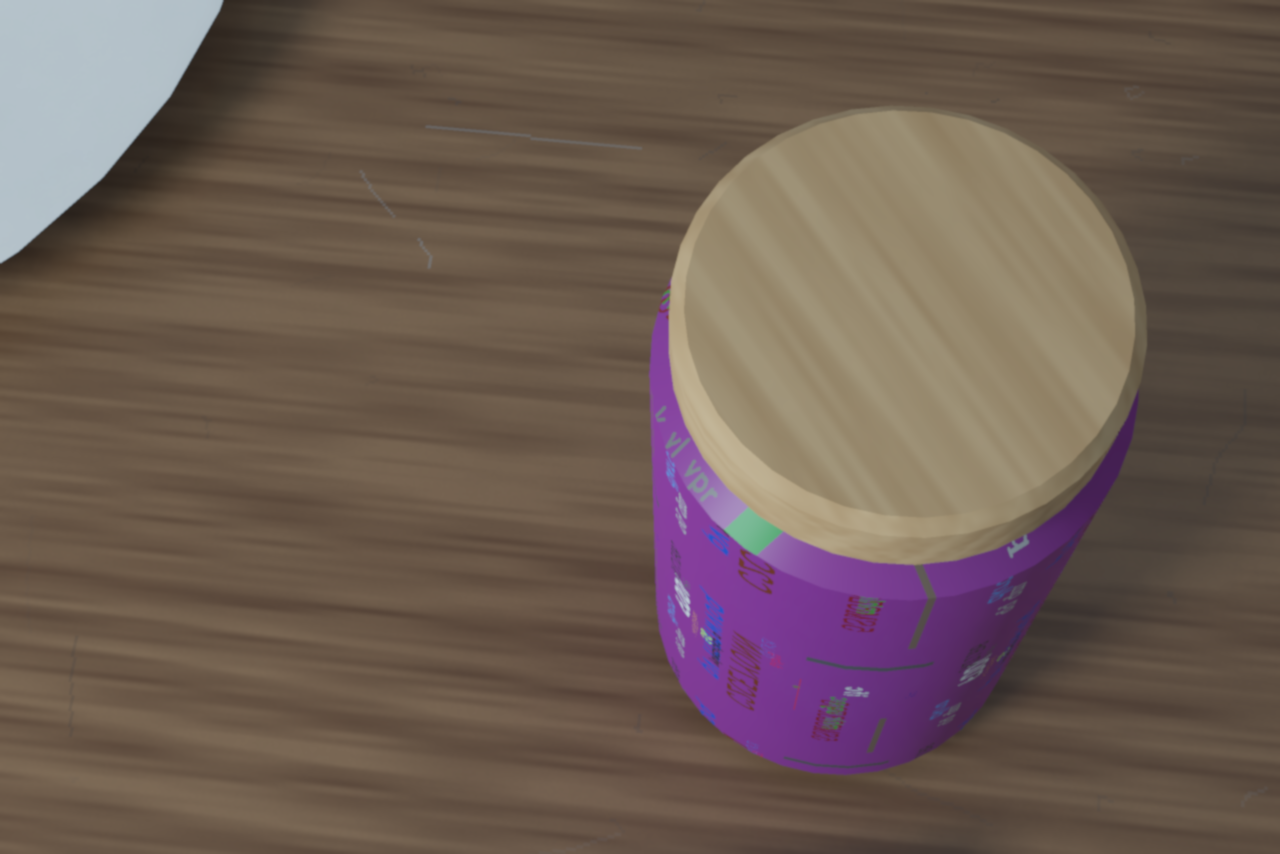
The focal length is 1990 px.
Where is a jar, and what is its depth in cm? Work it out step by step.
Position in the image: (881, 427)
Endpoints: (650, 360), (1093, 517)
Span in pixels = √((1093 − 650)² + (517 − 360)²) = 470 px
Real span ≈ 6.5 cm
Depth = focal length × real span / span in pixels = 1990 × 6.5 / 470 = 27.5 cm
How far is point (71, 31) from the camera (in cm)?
42.8
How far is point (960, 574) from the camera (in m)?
0.267
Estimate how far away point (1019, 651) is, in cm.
38.5
